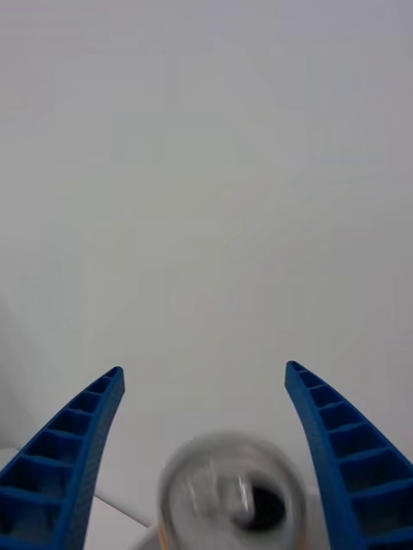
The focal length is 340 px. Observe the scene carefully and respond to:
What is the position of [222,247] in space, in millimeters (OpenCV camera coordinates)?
(14, -23, 275)

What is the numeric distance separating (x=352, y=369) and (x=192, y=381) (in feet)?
0.515

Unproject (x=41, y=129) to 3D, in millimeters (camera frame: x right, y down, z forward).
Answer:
(-165, -148, 338)

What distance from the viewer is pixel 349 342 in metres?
0.245

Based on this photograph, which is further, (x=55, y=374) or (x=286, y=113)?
(x=55, y=374)

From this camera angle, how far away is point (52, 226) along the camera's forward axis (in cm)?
38.0

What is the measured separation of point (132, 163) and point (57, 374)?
34.5 centimetres

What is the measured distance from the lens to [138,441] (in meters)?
0.438

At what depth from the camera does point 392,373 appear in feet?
0.774

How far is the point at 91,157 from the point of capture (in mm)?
312

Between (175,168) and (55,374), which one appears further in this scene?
(55,374)

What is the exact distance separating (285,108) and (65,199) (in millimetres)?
240

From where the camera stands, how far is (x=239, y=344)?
0.294 metres

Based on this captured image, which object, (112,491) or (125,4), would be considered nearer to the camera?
(125,4)

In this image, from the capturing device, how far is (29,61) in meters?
0.321

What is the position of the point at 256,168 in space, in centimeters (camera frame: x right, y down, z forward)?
(3.7, -7.8, 24.2)

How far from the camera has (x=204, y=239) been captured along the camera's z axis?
0.282 meters

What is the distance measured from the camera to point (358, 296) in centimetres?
23.3

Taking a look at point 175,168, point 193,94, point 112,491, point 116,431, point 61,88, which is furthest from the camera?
point 112,491

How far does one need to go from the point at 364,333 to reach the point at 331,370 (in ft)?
0.136

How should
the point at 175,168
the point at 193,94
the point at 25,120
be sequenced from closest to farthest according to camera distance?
the point at 193,94 < the point at 175,168 < the point at 25,120

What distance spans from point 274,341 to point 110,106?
0.241 metres

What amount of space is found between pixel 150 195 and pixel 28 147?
16.8 cm
